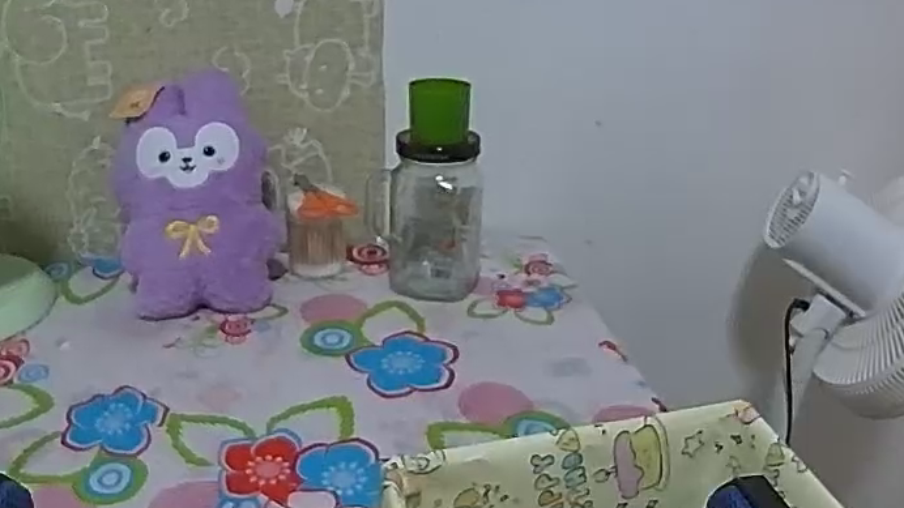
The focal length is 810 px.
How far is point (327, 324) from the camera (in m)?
0.676
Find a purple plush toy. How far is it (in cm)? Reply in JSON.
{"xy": [203, 238], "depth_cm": 67.1}
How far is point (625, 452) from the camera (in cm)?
37.2
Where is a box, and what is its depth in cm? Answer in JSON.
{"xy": [551, 486], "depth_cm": 36.8}
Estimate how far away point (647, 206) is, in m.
0.862
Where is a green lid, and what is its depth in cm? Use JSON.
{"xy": [435, 97], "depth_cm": 64.9}
